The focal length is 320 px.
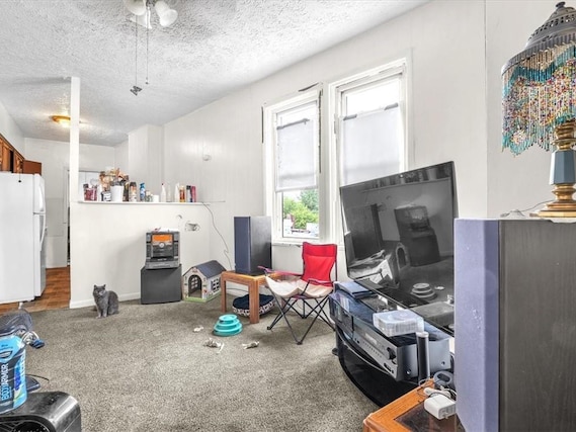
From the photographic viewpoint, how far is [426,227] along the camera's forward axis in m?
1.45

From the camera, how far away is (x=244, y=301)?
344 centimetres

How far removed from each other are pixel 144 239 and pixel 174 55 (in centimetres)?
236

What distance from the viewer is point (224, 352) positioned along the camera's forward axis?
2.46m

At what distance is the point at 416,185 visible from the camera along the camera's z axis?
4.96 feet

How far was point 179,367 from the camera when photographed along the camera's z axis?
222 centimetres

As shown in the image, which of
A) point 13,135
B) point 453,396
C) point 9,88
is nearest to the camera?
point 453,396

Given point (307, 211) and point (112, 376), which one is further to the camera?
point (307, 211)

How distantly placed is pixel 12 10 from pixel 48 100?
2369 millimetres

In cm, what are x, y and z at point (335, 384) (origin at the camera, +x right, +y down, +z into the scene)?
(30, 105, 196)

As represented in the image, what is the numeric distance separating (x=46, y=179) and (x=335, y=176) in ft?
20.9

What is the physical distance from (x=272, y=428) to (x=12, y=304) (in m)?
3.97

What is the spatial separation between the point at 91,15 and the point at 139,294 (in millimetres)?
3174

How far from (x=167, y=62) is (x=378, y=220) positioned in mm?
2889

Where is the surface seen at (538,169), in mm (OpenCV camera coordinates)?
(973, -181, 1219)

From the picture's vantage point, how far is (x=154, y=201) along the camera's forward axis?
440 cm

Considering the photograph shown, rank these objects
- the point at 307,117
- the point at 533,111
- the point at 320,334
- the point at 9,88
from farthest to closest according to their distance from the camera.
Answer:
the point at 9,88, the point at 307,117, the point at 320,334, the point at 533,111

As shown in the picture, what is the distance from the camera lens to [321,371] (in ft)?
7.00

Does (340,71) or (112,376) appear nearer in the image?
(112,376)

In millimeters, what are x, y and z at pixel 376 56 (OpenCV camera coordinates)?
(771, -1399, 2757)

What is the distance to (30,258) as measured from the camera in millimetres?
3945

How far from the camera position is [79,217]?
12.5 ft
